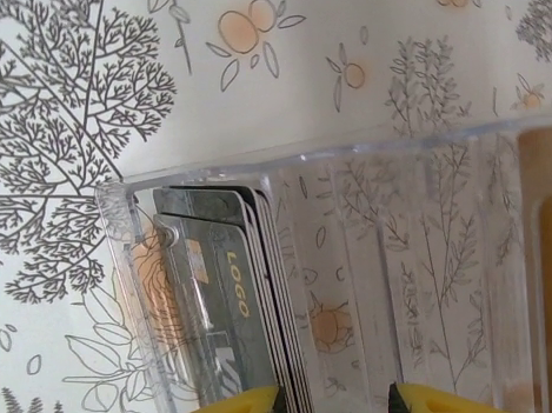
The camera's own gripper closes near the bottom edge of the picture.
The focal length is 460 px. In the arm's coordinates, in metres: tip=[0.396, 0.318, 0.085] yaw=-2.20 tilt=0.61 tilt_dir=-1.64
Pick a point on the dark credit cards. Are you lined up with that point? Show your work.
Dark credit cards: at (231, 291)
Going straight down, the gripper lands at: (315, 386)
Offset right in the image ≈ -0.014 m
Offset up in the image ≈ 0.021 m
Image right, in the arm's axes = (cos(yaw), sin(yaw)) = (cos(-2.20), sin(-2.20)) = (-0.589, -0.808)
Image up, in the arm's axes = (-sin(yaw), cos(yaw)) = (0.808, -0.589)
Move = offset right * image right + offset up * image up = -0.014 * (-0.589, -0.808) + 0.021 * (0.808, -0.589) = (0.025, -0.001) m
Target = tip + move = (0.396, 0.318) + (0.025, -0.001) = (0.421, 0.317) m
Length of the move = sqrt(0.025^2 + (-0.001)^2) = 0.025 m
Lined up (within 0.02 m)? 0.025 >= 0.02, so no
